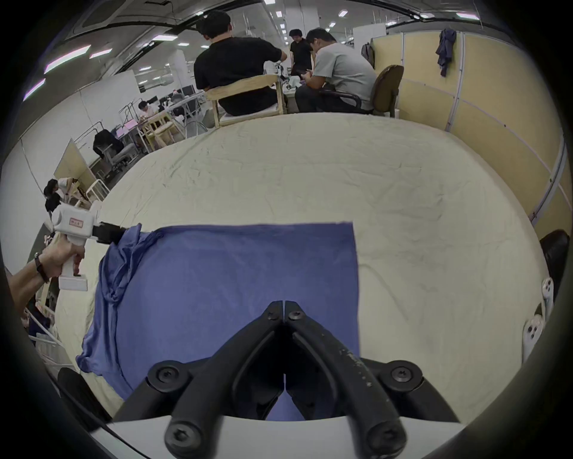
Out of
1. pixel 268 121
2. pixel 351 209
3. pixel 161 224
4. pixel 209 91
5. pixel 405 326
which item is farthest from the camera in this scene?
pixel 209 91

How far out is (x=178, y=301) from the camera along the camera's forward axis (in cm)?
21.3

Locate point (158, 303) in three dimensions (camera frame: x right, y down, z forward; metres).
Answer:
(-0.213, 0.122, 0.212)

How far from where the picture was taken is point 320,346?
61 mm

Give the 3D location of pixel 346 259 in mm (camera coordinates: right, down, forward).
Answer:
(83, 41, 226)

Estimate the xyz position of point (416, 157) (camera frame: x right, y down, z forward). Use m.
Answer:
(0.379, -0.212, 0.371)

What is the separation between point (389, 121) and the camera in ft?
1.90

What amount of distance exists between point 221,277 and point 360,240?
0.22 m

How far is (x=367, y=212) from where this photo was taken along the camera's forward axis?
272mm

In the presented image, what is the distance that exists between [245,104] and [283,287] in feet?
4.02

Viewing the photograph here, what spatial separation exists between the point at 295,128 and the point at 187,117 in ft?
21.61

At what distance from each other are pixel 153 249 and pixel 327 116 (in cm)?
78.5

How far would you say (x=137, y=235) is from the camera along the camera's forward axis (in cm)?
28.3

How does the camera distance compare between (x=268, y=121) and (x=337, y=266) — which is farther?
(x=268, y=121)

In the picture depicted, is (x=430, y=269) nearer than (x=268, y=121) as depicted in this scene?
Yes

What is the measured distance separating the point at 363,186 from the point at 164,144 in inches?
129.97

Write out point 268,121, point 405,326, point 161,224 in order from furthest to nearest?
point 268,121 > point 161,224 > point 405,326

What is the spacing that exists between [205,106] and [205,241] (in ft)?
26.20

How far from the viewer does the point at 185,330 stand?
0.607ft

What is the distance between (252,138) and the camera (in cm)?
54.3

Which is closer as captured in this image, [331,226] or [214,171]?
[331,226]

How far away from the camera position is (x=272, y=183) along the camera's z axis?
1.155 feet

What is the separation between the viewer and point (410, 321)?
157mm
